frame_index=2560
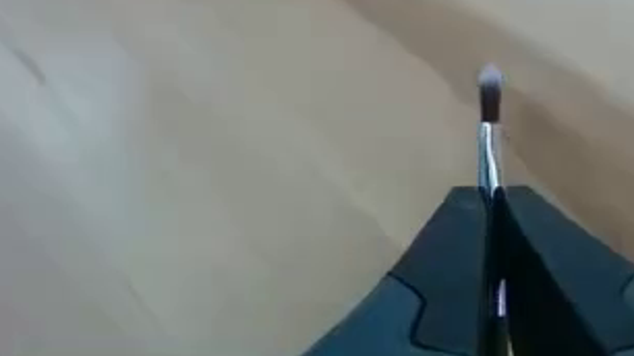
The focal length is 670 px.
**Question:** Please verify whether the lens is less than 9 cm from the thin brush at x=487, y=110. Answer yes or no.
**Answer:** no

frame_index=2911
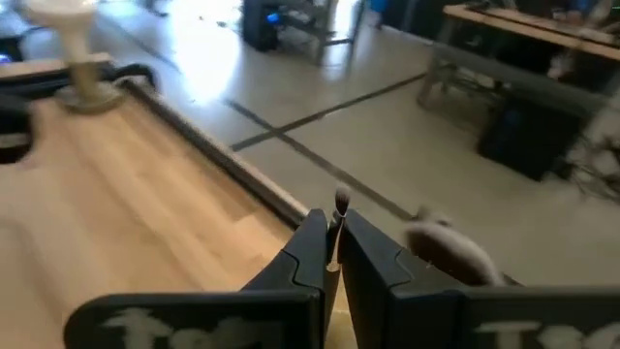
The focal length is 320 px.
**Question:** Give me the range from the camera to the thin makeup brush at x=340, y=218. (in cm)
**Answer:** 9.9 cm

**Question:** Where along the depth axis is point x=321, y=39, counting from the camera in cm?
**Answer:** 331.2 cm

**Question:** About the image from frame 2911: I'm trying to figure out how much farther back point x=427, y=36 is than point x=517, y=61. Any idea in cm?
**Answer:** 217.5 cm

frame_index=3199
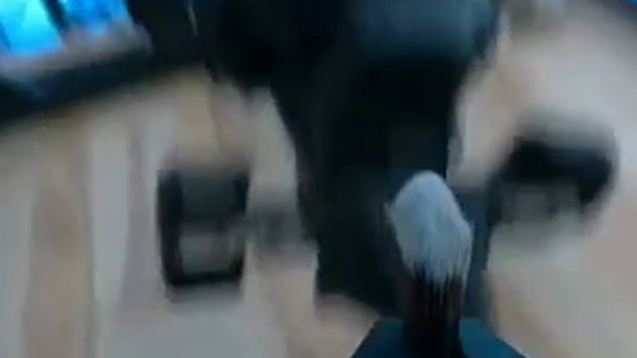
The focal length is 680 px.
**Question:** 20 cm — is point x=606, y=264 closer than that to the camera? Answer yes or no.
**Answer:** no

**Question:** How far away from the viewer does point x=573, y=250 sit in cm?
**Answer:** 36.2 cm

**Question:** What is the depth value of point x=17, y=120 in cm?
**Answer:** 61.8 cm

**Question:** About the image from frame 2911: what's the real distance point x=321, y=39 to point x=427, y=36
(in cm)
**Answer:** 205.4 cm

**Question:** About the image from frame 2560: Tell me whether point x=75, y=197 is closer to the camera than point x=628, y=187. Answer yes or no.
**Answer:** no

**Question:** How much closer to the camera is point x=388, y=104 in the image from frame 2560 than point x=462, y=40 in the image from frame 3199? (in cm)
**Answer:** 9.3 cm

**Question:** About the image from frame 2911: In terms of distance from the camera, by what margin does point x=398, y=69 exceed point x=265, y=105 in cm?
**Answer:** 114.3 cm

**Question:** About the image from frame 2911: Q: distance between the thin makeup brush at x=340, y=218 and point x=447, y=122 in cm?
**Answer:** 289.0 cm

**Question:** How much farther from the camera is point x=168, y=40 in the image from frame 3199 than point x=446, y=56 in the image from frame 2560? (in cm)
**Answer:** 47.8 cm

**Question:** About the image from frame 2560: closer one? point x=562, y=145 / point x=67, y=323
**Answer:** point x=562, y=145

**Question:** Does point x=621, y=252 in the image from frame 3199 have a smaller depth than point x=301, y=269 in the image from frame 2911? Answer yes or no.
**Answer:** no

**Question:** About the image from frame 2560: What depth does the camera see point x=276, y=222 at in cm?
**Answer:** 15.4 cm

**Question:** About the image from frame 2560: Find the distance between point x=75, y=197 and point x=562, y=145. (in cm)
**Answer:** 11.2 cm

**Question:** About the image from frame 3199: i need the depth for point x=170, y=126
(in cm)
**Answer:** 56.4 cm

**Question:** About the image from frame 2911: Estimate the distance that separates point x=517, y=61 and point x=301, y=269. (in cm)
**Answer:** 287.6 cm

